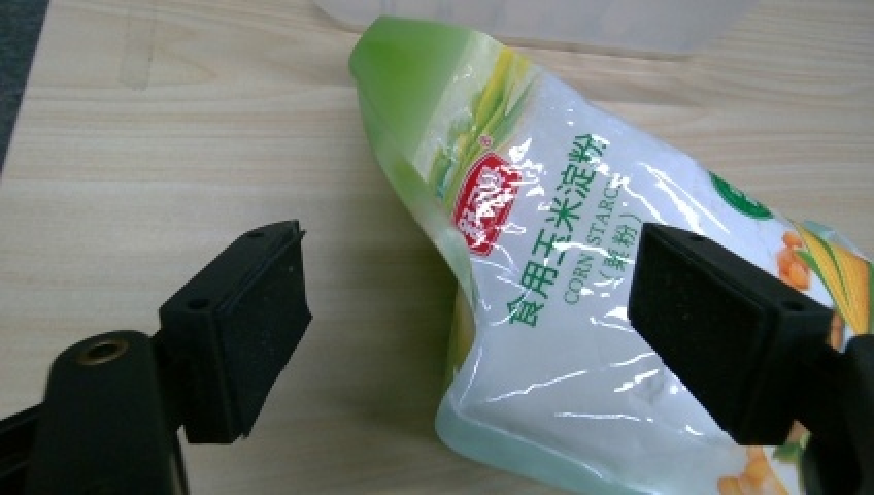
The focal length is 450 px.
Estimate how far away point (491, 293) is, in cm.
14.1
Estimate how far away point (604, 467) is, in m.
0.13
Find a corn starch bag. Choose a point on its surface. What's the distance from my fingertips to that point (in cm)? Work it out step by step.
Where the fingertips would meet: pixel (477, 273), depth ≈ 11.2 cm
Corn starch bag: pixel (532, 180), depth ≈ 15.4 cm
Ahead = object depth - fingertip depth = 15.4 - 11.2 = 4.2 cm
Right of the fingertips ≈ 2.3 cm
Down from the fingertips ≈ -3.0 cm
Total distance = √(ahead² + right² + down²) = √(4.2² + 2.3² + (-3.0)²) = 5.7 cm
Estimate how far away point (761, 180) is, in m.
0.23
